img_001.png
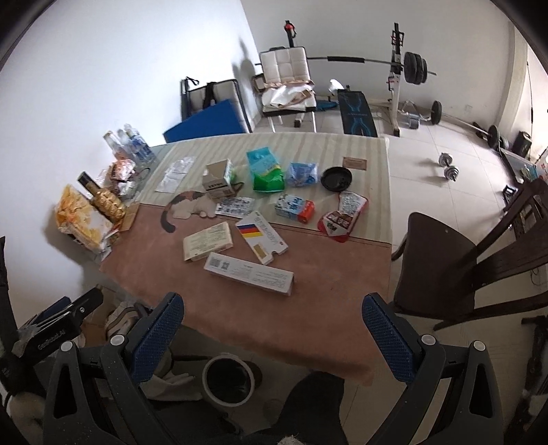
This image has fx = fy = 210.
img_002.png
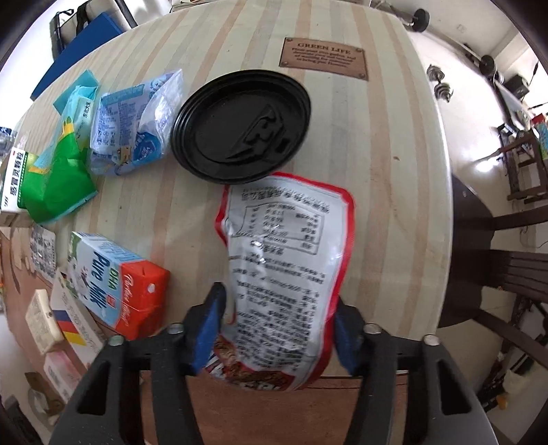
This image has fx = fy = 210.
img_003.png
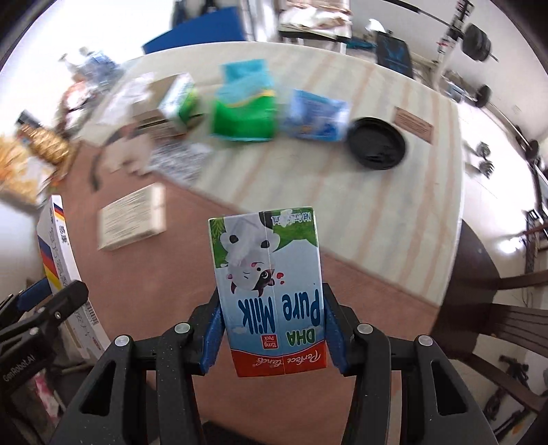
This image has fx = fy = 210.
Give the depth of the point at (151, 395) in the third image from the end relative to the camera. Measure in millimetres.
561

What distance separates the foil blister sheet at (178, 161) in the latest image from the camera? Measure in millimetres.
293

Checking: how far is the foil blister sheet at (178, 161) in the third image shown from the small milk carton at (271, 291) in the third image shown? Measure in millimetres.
279

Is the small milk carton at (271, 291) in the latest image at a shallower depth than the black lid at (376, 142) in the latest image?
Yep.

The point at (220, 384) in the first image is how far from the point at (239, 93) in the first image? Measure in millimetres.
1582

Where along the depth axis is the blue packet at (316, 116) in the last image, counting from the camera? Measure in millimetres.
250

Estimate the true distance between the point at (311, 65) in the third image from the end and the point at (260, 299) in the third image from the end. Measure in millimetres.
2413

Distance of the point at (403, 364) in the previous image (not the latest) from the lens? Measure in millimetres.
57

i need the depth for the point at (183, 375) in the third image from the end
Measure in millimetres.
856

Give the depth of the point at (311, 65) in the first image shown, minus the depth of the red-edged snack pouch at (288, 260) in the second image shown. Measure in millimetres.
1762

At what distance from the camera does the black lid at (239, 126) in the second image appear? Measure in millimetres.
116

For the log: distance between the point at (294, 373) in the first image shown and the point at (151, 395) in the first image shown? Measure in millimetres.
704

